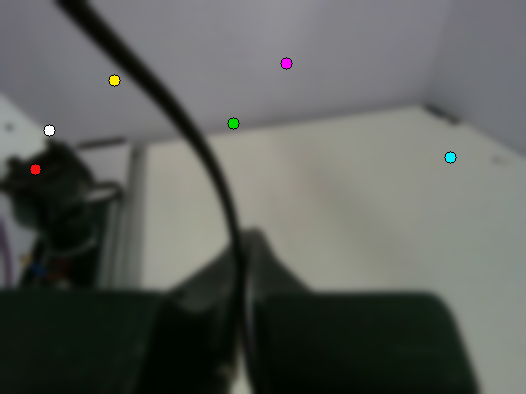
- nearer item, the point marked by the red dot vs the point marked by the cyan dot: the point marked by the red dot
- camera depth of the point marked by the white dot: 64 cm
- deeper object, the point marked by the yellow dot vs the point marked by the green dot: the point marked by the green dot
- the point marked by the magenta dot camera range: 68 cm
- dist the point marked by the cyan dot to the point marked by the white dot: 79 cm
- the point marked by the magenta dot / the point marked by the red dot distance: 52 cm
